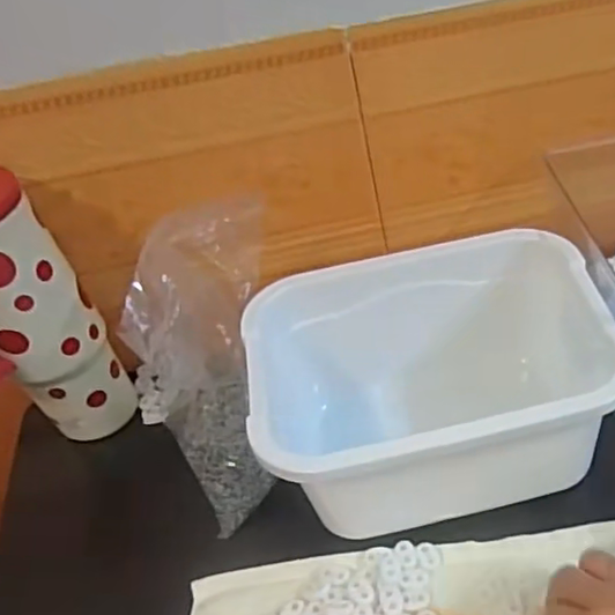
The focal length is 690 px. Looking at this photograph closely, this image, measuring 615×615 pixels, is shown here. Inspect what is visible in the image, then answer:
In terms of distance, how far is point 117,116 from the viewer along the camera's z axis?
578mm

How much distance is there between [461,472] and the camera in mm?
494

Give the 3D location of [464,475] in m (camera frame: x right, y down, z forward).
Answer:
(0.117, 0.126, 0.494)

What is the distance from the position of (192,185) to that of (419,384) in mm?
241

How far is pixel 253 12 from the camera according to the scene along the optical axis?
1010mm

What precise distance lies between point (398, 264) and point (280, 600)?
0.883 feet

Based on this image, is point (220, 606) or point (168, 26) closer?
point (220, 606)

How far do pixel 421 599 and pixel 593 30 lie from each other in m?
0.453

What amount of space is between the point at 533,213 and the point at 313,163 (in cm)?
20.1

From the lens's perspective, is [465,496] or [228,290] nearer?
[465,496]

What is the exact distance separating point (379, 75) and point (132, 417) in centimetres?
36.1

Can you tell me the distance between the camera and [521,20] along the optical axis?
1.797 ft

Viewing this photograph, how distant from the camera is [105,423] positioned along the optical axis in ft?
2.095

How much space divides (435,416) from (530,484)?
12.5cm

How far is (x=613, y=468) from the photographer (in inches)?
18.97

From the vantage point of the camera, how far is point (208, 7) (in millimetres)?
974

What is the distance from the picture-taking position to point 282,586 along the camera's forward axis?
47.7 cm

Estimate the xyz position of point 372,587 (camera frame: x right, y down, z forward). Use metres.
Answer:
(0.043, 0.192, 0.448)

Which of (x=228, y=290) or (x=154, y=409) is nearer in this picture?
(x=228, y=290)

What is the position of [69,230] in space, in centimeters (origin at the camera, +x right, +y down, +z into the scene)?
(-18.5, -5.4, 63.2)

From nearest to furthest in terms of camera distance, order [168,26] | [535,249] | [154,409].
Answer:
1. [535,249]
2. [154,409]
3. [168,26]

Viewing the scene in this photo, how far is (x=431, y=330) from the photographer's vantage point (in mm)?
578

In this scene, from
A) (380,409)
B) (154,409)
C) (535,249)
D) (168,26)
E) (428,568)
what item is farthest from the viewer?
(168,26)
